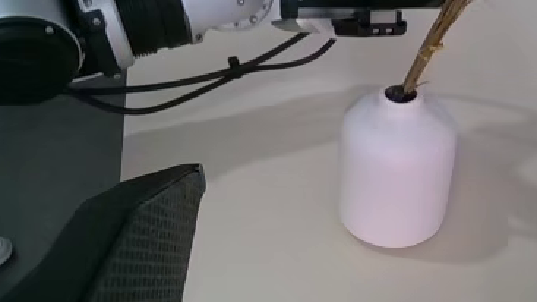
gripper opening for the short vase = 2.8 inches
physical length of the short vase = 4.2 inches
